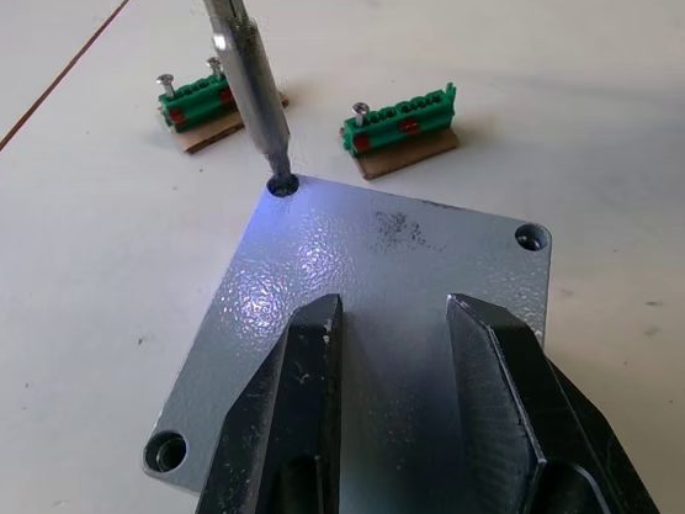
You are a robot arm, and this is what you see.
### Which is closer to where the photo was taken from, pixel (333,149) or pixel (93,277)?
A. pixel (93,277)
B. pixel (333,149)
A.

### Tell me the distance from the camera to pixel (113,138).
A. 42.2 centimetres
B. 162.8 centimetres
C. 21.5 centimetres
D. 82.9 centimetres
C.

### From the camera, how far is pixel (320,279)?
A. 38.9 centimetres
B. 5.6 centimetres
C. 20.4 centimetres
D. 10.7 centimetres
D.

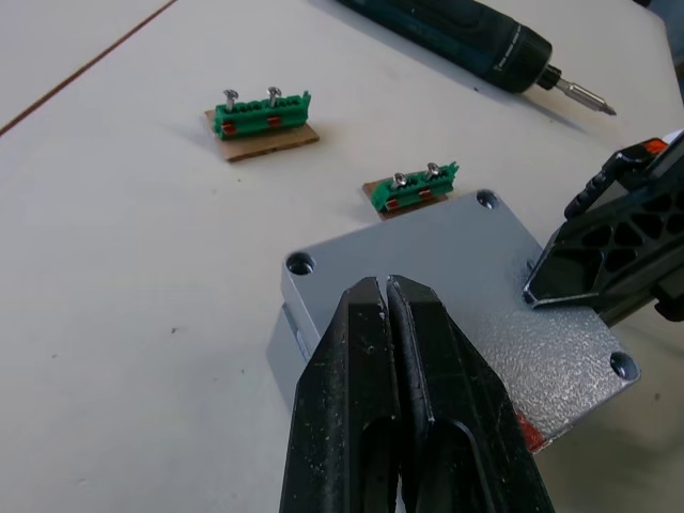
### Which is closer to where the photo was taken from, pixel (666,261) or pixel (250,184)?
A. pixel (250,184)
B. pixel (666,261)
B.

### Tell me the distance from the camera to pixel (608,352).
A. 11.5 centimetres
B. 6.6 centimetres
A.

### From the camera, how far is pixel (200,491)?
A. 36.9 centimetres
B. 13.0 centimetres
C. 21.9 centimetres
D. 7.7 centimetres
B.

